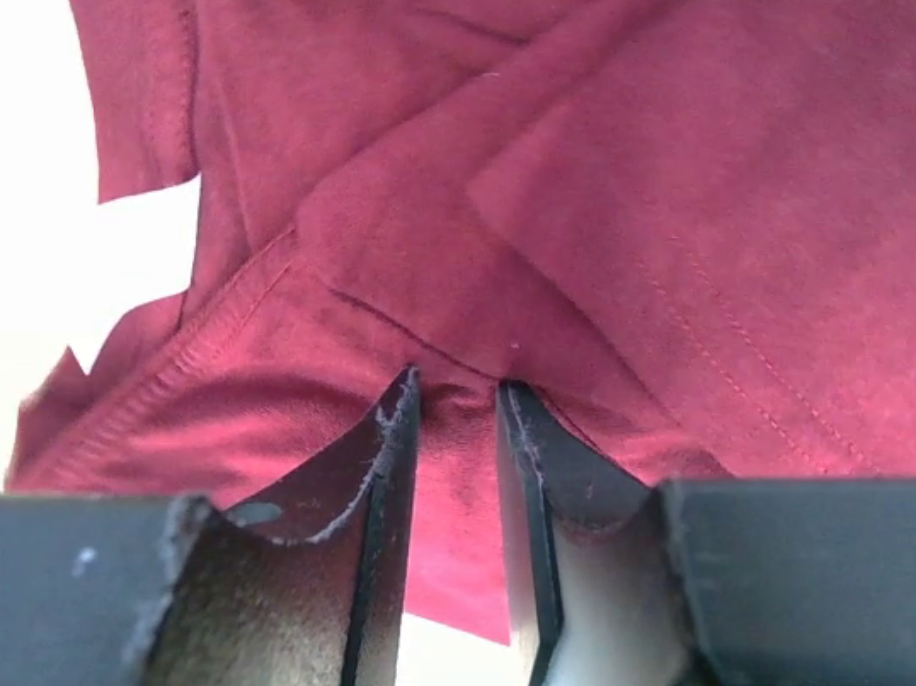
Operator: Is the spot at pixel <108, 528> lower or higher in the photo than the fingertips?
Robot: lower
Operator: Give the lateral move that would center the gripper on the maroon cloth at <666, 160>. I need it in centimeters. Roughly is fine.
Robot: right: 3
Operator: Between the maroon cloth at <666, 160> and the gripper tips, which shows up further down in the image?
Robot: the gripper tips
